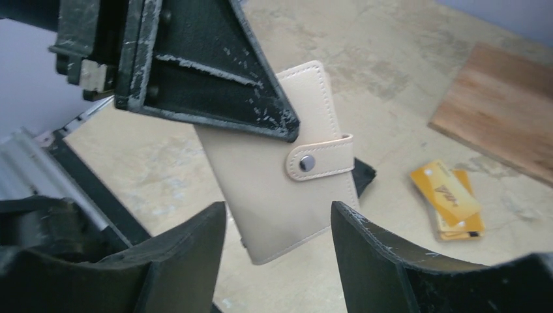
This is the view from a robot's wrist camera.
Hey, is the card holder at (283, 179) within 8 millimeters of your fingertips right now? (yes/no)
No
